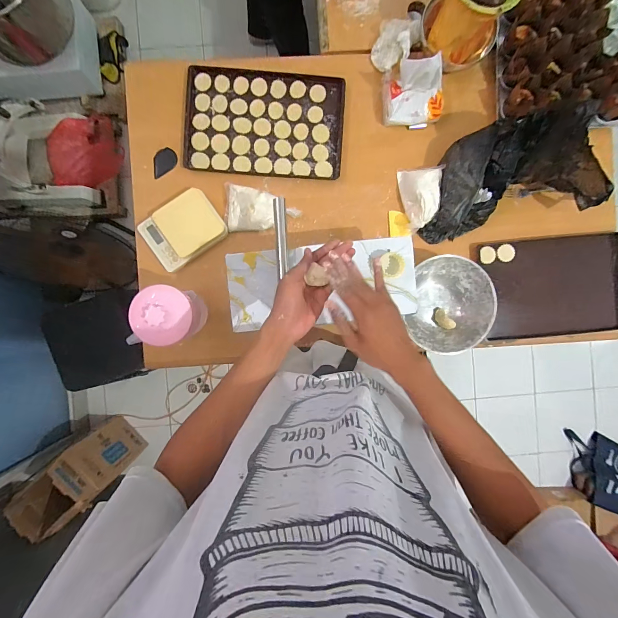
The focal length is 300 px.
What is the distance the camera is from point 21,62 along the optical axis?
114.4 cm

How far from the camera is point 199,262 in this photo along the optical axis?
742 millimetres

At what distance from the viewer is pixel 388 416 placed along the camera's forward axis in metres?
0.40

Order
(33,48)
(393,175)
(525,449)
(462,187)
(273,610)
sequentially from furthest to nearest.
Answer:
1. (525,449)
2. (33,48)
3. (393,175)
4. (462,187)
5. (273,610)

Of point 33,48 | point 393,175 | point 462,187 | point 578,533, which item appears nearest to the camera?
point 578,533

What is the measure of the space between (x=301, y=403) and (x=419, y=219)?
1.731 ft

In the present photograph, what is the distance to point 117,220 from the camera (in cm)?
149.2

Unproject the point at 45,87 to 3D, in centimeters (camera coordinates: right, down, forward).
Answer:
(-107.1, -90.0, 124.2)

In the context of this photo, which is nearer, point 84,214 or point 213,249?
point 213,249

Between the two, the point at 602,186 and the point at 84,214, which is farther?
the point at 84,214

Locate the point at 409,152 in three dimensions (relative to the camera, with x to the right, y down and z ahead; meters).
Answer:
(0.246, -0.385, 0.748)

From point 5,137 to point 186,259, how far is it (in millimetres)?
1231

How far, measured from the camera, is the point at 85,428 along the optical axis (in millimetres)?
1440

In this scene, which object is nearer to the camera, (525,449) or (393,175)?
(393,175)

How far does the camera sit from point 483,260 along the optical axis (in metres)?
0.76

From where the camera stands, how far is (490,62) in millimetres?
719

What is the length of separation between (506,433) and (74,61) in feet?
8.81

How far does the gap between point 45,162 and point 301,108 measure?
1352 mm

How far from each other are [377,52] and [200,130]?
45.8cm

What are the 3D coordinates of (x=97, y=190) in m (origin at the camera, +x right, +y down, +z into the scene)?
(-0.940, -0.527, 1.355)

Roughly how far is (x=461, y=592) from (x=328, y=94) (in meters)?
0.88

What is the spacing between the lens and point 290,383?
43.2cm

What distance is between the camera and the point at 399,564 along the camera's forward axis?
0.21 meters
